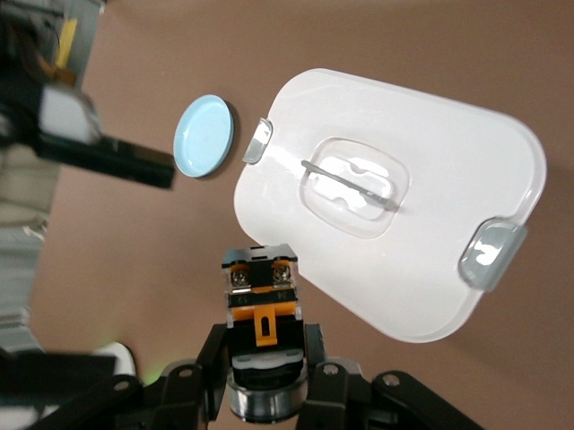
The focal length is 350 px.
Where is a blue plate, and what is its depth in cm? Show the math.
Pixel: (204, 132)
Edges: (203, 96), (203, 175)
Size in pixels = 175 - 96 = 79 px
True size ≈ 17.8 cm
Depth = focal length * true size / size in pixels = 350 * 17.8 / 79 = 78.9 cm
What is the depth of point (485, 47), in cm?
46.6
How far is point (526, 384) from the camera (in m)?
0.396
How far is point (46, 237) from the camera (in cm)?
120.0
